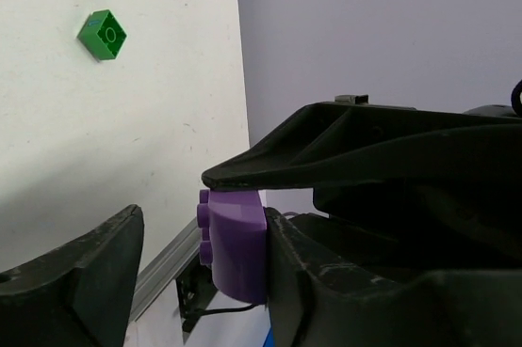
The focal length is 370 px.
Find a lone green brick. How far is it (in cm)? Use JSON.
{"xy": [104, 36], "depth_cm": 33.5}
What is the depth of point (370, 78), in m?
0.665
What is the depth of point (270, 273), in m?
0.113
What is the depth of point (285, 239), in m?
0.104
